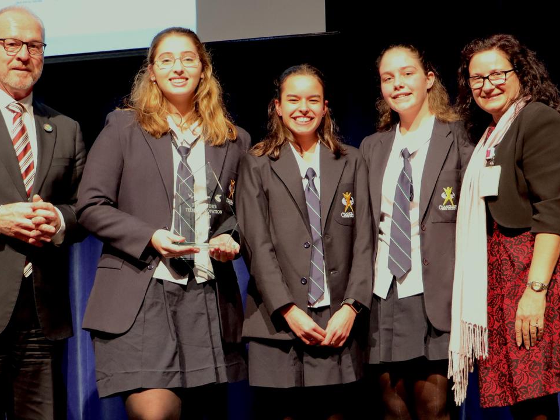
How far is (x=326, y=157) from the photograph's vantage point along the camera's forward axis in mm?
2524

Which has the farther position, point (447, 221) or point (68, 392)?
point (68, 392)

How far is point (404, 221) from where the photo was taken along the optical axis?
2467 millimetres

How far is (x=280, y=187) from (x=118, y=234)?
592mm

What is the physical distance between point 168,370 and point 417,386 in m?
0.88

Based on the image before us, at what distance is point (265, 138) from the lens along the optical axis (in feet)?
8.56

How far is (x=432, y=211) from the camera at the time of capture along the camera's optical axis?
2.46 m

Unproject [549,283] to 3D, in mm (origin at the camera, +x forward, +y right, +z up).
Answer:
(2186, 834, -229)

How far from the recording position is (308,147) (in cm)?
258

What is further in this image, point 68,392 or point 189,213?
point 68,392

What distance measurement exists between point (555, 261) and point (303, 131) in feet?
3.09

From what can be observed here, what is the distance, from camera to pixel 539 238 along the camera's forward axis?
2174 millimetres

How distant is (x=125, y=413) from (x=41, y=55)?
6.51ft

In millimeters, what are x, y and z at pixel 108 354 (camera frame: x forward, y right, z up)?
(2217, -550, -464)

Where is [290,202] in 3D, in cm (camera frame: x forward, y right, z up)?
(243, 4, 3)

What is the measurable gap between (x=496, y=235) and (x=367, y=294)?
0.47 m

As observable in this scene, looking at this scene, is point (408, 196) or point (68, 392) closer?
point (408, 196)

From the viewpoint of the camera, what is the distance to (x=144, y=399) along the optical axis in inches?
86.3

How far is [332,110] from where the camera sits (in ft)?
11.7

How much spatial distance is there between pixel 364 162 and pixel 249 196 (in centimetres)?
46

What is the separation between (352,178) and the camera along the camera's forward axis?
2521mm
